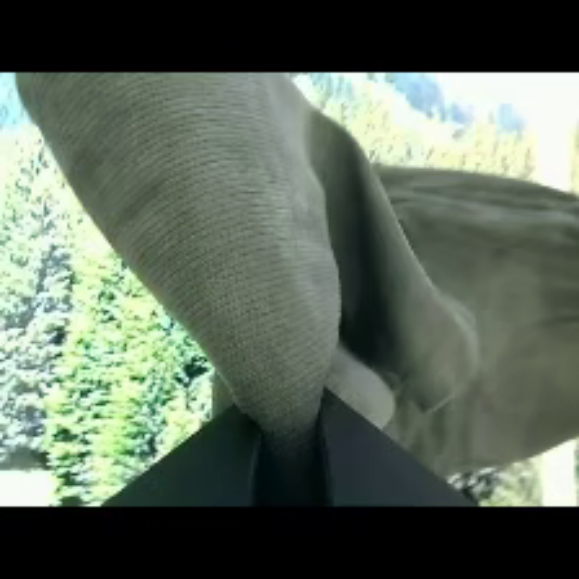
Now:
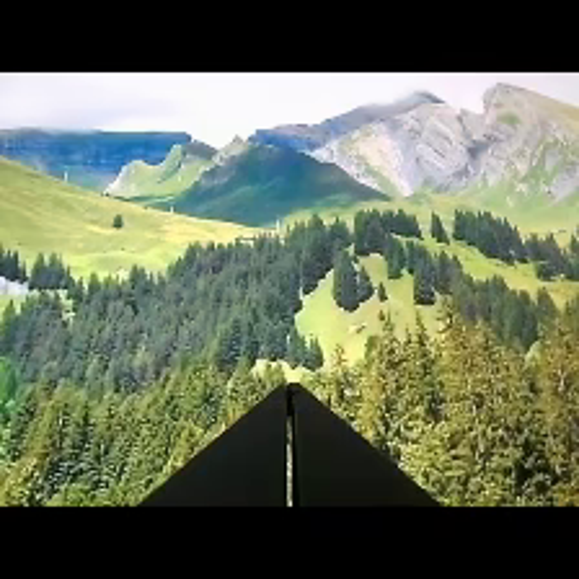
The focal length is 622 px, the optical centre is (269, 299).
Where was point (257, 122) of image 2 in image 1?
out of view
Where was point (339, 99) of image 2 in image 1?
out of view
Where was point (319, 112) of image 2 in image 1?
out of view
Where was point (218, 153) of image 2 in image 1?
out of view
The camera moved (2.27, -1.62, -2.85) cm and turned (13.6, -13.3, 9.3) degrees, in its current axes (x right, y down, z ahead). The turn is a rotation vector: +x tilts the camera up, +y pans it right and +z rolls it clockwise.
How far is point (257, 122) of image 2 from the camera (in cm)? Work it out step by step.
Match in image 1: out of view, so can't triangulate
Depth by eye ≈ 56.0 cm
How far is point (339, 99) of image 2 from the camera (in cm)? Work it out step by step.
Match in image 1: out of view, so can't triangulate
Depth by eye ≈ 57.1 cm
